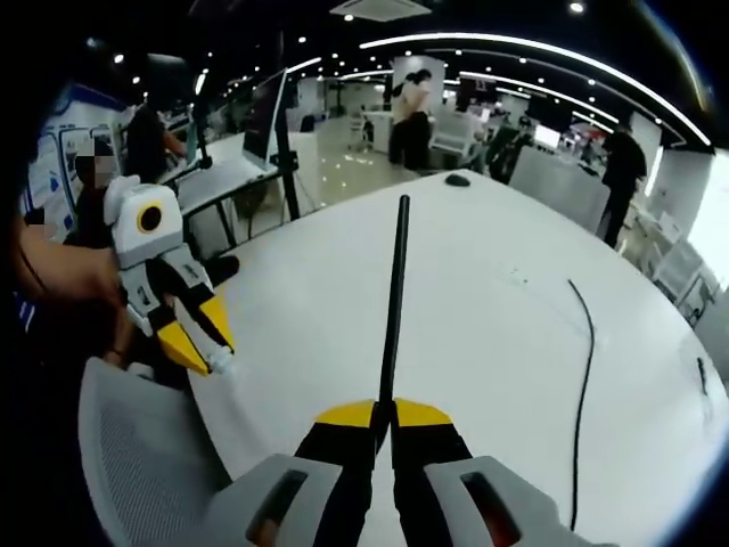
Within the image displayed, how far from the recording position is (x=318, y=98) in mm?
4085

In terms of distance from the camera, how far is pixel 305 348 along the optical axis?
0.327 m

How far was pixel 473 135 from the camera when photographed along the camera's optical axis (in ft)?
7.827

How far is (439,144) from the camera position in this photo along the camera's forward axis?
2576 mm

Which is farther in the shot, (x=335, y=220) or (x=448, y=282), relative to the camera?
(x=335, y=220)

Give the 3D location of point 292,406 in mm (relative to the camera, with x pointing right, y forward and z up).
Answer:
(-104, 262, -154)

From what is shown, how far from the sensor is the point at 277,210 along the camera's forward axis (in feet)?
6.704

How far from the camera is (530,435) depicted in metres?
0.224

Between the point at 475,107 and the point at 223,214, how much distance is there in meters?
3.405

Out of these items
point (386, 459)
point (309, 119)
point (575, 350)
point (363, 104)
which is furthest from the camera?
point (363, 104)

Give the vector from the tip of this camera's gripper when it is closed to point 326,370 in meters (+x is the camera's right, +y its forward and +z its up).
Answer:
(-0.069, 0.178, -0.055)

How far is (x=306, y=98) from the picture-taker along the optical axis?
3.870 metres

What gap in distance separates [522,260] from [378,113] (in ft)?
13.414

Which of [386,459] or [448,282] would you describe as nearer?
[386,459]

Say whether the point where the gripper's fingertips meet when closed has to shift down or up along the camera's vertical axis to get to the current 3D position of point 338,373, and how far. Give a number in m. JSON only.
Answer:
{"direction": "down", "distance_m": 0.057}

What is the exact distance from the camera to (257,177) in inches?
17.61

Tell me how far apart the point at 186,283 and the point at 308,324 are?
21.4 centimetres

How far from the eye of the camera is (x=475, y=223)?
1.972 feet

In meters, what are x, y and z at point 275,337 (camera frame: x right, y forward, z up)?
(-0.151, 0.335, -0.082)

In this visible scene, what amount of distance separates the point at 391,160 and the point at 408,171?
484 mm

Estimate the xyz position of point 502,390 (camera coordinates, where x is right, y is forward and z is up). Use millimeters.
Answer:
(178, 279, -149)

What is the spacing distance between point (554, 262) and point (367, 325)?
1.670ft

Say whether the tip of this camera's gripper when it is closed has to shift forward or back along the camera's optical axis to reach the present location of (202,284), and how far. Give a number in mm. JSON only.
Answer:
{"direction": "forward", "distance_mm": 46}

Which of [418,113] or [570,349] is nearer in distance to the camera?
[570,349]

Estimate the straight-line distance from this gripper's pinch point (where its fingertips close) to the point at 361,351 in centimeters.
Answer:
20.6

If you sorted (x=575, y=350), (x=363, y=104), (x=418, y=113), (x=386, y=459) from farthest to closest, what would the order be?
1. (x=363, y=104)
2. (x=418, y=113)
3. (x=575, y=350)
4. (x=386, y=459)

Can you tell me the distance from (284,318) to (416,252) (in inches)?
11.50
